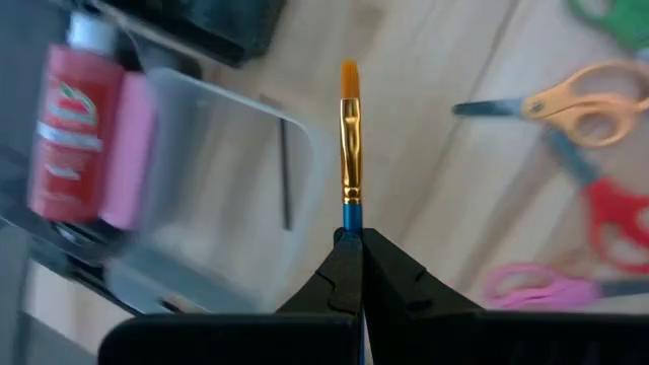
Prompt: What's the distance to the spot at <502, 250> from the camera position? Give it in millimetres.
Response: Somewhere near 263mm.

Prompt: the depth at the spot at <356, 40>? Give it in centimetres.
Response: Looks like 25.8cm.

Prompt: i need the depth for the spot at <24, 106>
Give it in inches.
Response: Roughly 10.8in.

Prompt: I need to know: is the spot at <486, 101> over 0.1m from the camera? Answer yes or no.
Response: yes

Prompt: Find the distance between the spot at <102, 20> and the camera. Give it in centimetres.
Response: The depth is 24.9cm.

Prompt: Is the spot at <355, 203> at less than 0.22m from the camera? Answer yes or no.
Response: yes

